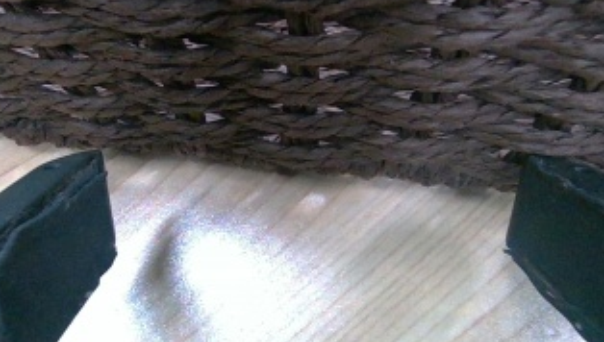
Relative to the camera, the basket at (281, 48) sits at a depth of eight centimetres.
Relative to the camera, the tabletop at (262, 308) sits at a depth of ten centimetres.
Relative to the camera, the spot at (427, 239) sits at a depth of eleven centimetres.
